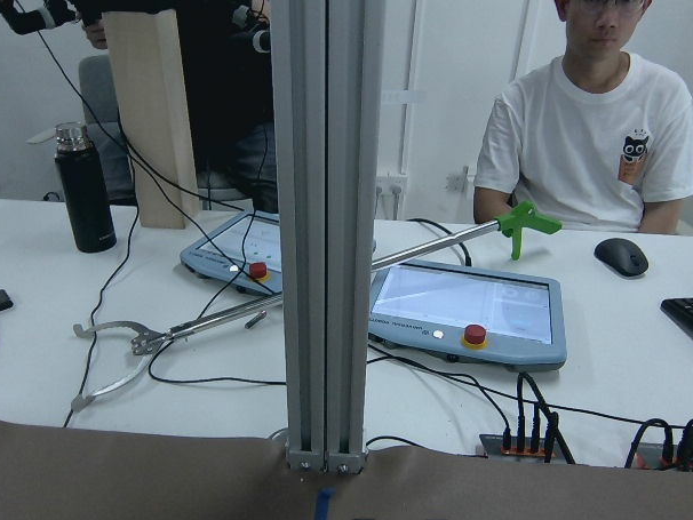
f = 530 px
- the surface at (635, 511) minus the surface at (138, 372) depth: -28.8 cm
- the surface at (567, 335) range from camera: 85.3 cm
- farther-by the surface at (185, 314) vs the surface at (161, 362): 11.4 cm
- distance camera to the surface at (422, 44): 197.4 cm
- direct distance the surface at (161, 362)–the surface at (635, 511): 60.1 cm
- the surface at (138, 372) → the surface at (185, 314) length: 16.2 cm
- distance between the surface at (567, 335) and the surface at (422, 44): 146.0 cm
